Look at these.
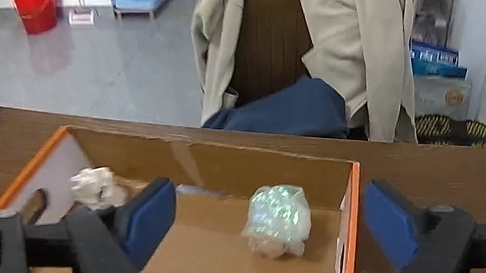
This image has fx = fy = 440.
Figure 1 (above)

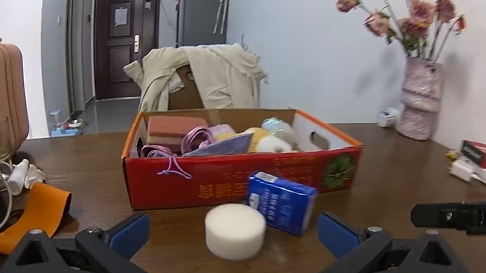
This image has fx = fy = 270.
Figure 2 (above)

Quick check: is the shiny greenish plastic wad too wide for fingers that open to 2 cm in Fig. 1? Yes
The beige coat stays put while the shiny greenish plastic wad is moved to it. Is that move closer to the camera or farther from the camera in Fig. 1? Farther
